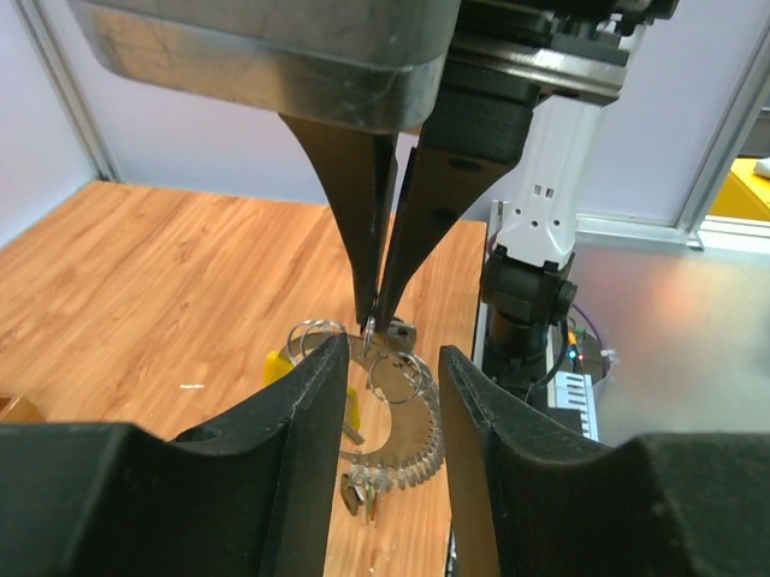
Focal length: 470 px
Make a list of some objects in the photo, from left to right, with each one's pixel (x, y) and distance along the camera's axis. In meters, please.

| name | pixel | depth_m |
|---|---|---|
| yellow table | [160, 310] | 0.598 |
| yellow object | [744, 194] | 1.021 |

